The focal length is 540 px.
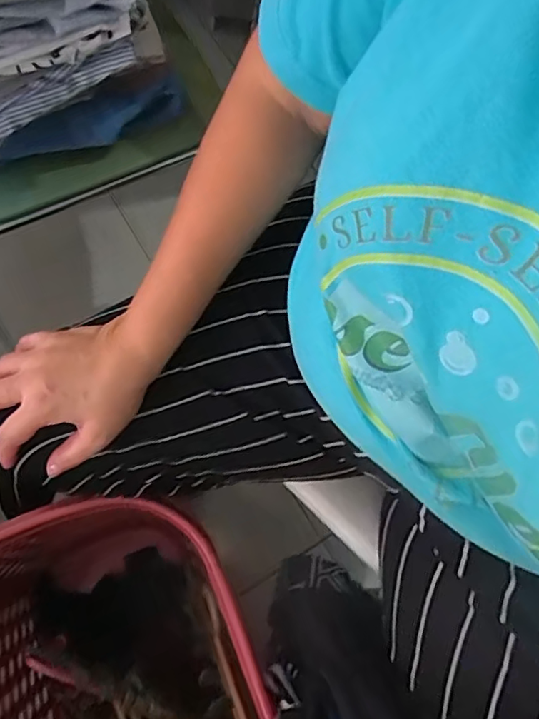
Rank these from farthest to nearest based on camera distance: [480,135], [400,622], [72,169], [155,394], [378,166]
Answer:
[72,169] → [400,622] → [155,394] → [378,166] → [480,135]

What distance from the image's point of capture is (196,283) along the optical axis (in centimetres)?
38.6

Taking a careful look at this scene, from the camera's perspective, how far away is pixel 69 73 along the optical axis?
0.459 m

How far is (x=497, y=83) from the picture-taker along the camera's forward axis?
199 mm

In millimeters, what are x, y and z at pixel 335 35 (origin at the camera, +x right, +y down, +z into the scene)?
(34, -177, 284)

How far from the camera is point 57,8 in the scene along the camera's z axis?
370 millimetres

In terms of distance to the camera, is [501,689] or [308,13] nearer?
[308,13]

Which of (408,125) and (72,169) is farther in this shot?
(72,169)

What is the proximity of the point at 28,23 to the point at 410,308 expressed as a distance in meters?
0.366

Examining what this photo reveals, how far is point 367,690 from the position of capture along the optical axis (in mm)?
446

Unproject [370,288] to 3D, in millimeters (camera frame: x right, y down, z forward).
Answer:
(45, -35, 260)

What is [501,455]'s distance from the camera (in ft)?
0.803

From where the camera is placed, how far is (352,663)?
1.529 feet

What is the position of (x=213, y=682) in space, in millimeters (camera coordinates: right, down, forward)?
(-78, 394, 705)

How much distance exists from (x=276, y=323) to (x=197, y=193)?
11.9 centimetres

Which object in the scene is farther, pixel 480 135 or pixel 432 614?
pixel 432 614

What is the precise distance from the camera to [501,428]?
241mm

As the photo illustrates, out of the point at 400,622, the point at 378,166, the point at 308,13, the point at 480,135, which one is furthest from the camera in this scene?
the point at 400,622

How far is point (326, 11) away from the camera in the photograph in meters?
0.278

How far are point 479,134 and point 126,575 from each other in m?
0.815

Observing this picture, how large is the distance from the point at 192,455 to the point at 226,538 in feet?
1.896

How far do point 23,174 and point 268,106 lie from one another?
344 mm

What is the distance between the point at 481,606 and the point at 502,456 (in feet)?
0.732
